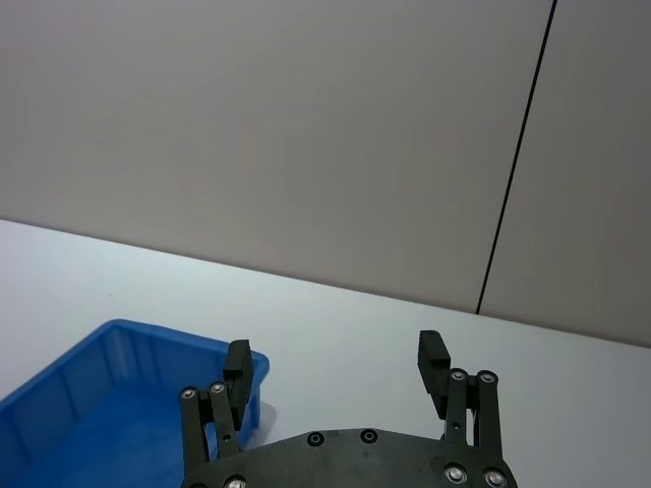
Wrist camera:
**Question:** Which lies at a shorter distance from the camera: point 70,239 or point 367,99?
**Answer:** Point 367,99

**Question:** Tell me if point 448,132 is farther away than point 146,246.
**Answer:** No

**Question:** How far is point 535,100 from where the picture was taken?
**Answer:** 0.447 m

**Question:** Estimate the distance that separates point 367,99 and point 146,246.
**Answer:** 0.456 m

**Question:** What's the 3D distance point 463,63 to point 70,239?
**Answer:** 0.683 m

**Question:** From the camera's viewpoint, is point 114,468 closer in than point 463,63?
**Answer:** Yes

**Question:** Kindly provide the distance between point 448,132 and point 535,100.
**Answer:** 0.099 m

